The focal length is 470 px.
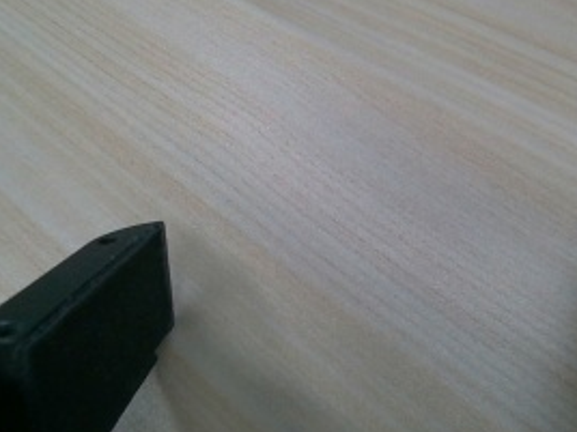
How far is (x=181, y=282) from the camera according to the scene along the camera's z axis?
105 millimetres

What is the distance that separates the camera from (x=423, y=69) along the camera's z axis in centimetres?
12.3

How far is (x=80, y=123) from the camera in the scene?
12.7 centimetres

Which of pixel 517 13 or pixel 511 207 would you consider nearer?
pixel 511 207

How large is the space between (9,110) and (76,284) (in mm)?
88

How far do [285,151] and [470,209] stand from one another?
4.7 centimetres

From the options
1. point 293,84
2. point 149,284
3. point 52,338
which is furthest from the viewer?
point 293,84

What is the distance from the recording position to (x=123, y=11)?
0.145 meters

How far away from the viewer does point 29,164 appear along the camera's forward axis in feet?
0.405

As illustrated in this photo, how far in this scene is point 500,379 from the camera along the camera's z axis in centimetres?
8.8

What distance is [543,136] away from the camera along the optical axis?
11.0 cm

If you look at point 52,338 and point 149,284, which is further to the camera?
point 149,284

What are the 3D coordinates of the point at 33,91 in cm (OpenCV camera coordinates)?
(-6.8, -3.4, 13.4)

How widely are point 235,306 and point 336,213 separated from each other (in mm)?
30

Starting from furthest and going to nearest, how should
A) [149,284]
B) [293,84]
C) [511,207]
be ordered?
[293,84] → [511,207] → [149,284]

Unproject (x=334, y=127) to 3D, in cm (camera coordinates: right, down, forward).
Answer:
(1.2, -2.2, 11.8)

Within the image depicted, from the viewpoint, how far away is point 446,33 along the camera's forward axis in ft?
0.420

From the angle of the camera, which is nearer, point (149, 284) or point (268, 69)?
point (149, 284)

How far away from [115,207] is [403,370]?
7.5 centimetres

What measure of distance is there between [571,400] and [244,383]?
6.4 cm

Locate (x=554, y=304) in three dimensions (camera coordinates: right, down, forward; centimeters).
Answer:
(5.6, 1.9, 9.2)

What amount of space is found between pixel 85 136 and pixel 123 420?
0.070 m

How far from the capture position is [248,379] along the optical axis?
3.72 inches
